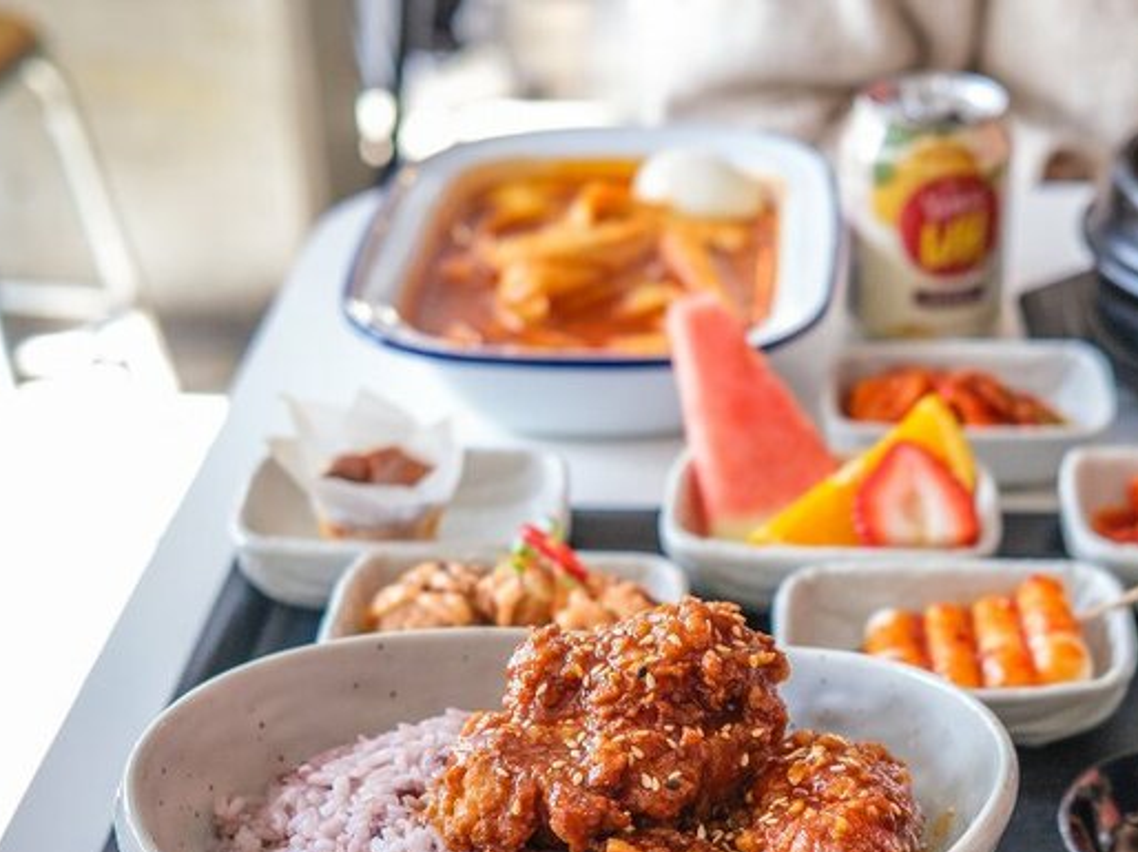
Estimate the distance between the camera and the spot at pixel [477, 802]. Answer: 0.601 meters.
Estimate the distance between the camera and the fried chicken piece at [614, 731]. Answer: 0.611 meters.
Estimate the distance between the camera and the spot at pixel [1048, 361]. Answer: 0.934 meters.
